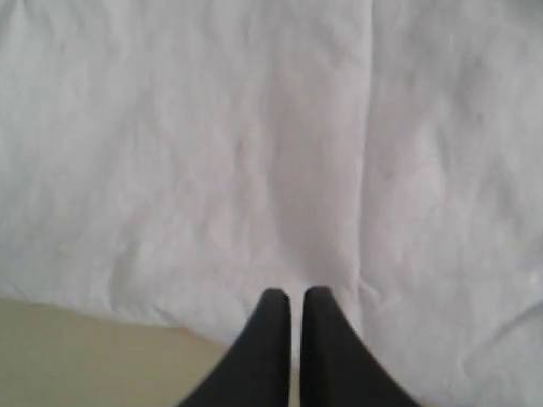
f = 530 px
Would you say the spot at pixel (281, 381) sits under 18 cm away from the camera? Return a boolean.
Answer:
True
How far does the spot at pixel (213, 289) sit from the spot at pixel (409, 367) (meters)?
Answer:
0.082 m.
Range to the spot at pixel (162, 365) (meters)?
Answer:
0.229 m.
